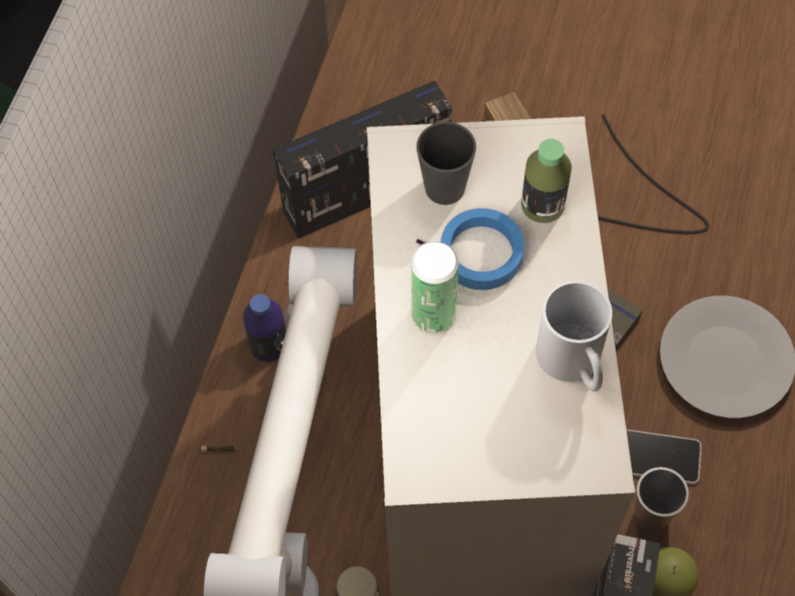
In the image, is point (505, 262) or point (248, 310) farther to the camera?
point (248, 310)

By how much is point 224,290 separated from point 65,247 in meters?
0.901

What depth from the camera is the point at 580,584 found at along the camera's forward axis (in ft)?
6.199

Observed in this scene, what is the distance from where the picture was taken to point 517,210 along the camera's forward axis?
5.669 ft

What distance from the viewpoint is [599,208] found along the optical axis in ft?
7.599

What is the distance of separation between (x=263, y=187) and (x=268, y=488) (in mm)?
1403

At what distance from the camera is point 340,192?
2.238m

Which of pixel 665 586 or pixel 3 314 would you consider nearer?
pixel 3 314

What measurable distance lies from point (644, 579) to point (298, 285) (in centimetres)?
59.1

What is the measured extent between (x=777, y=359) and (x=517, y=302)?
26.76 inches

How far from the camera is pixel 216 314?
283.4 cm

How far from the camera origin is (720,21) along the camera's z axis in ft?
8.168

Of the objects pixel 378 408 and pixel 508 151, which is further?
pixel 378 408

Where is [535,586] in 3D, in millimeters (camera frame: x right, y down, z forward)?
(187, 391, 1885)

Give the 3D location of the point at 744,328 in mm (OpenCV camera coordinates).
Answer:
(551, 48, 2204)

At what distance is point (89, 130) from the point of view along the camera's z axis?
76.54 inches

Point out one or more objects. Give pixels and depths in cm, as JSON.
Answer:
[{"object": "mug", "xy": [575, 321], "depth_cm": 164.4}, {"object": "can", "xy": [434, 286], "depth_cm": 154.3}]

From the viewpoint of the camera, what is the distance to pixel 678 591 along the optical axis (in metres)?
1.956
